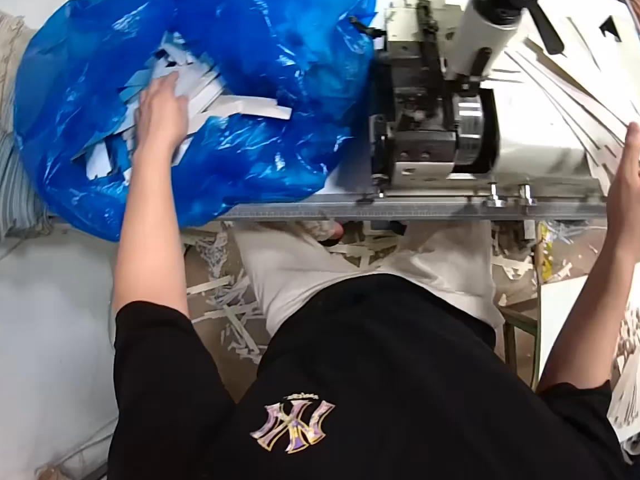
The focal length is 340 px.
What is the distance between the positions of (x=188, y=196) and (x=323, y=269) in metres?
0.300

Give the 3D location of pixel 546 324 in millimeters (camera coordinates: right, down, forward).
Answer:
(518, 202, 645)

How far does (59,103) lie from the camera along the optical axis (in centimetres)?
33.8

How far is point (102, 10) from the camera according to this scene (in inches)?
12.76

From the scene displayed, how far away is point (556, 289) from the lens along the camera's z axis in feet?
2.122

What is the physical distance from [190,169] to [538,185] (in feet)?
1.772

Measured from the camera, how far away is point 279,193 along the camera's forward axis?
503mm

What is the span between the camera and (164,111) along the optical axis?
423mm

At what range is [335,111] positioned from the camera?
466mm

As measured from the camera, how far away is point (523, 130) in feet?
1.131

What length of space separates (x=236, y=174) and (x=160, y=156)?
0.417 ft

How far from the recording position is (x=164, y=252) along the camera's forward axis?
0.370 meters

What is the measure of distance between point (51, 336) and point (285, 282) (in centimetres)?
55.3

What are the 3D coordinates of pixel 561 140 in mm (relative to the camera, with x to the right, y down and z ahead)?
(300, -118, 333)

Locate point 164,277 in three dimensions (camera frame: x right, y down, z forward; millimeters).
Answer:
(-175, 44, 359)

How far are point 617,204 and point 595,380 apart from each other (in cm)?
20.7

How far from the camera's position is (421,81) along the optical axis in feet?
1.167
